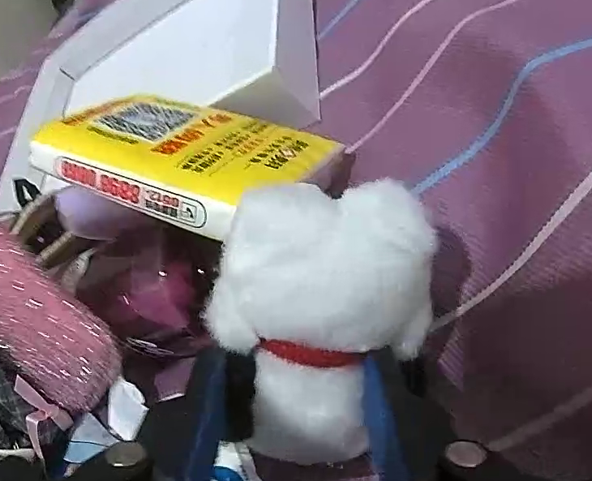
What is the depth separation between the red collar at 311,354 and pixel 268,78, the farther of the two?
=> About 3.4 inches.
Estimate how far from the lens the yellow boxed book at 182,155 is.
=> 6.1 inches, roughly.
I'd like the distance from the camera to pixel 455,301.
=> It's 5.6 inches away.
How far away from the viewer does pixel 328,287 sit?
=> I'd estimate 4.3 inches.
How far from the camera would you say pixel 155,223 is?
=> Looks like 7.0 inches.
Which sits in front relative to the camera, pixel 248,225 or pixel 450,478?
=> Pixel 450,478, it seems.
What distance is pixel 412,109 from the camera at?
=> Roughly 7.1 inches.
